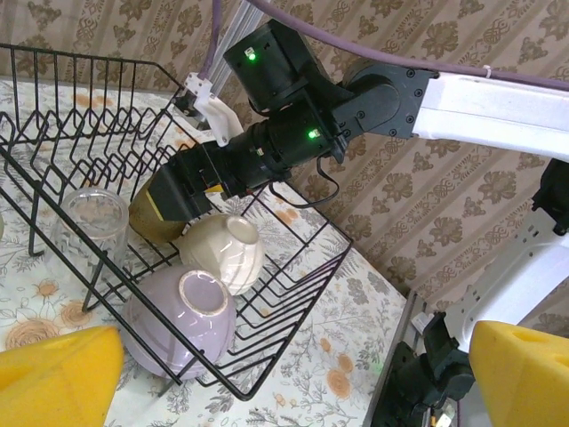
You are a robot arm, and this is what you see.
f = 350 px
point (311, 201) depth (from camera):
88.3 centimeters
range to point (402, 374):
51.7 centimeters
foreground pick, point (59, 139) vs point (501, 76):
point (501, 76)
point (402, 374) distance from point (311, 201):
46.9 centimeters
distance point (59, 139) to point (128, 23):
31.1 centimeters
